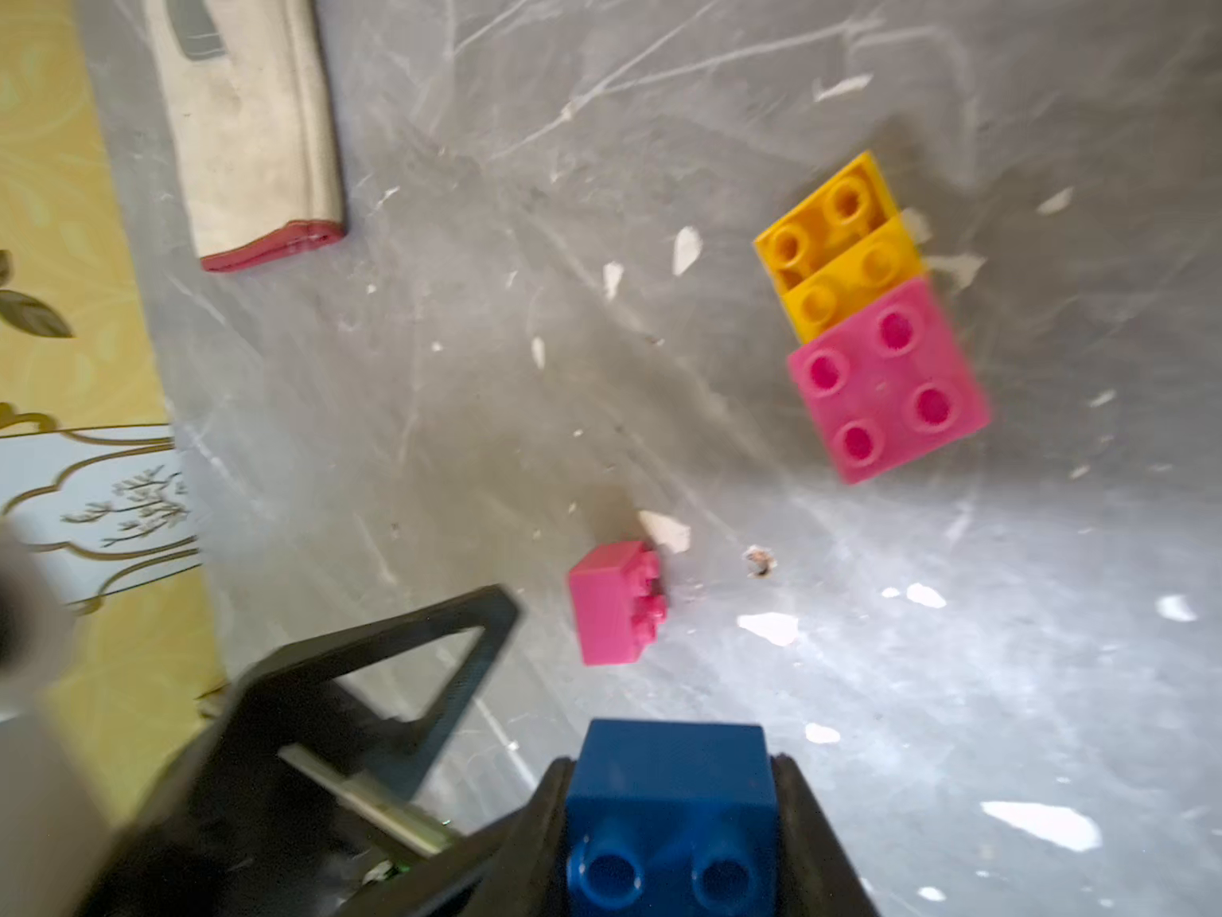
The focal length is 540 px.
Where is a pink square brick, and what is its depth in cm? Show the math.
Location: (886, 383)
Edge pixels: (852, 315), (921, 454)
Apparent size = sqrt((921 - 852)^2 + (454 - 315)^2) = 155 px
Physical size: about 3.1 cm
Distance = focal length * physical size / apparent size = 540 * 3.1 / 155 = 10.8 cm
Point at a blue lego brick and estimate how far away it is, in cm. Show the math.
Location: (669, 801)
Edge pixels: (566, 837), (776, 837)
Apparent size = 776 - 566 = 210 px
Physical size: about 3.0 cm
Distance = focal length * physical size / apparent size = 540 * 3.0 / 210 = 7.7 cm
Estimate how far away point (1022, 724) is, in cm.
15.2
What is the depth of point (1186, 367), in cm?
12.1
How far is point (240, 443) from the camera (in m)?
0.349
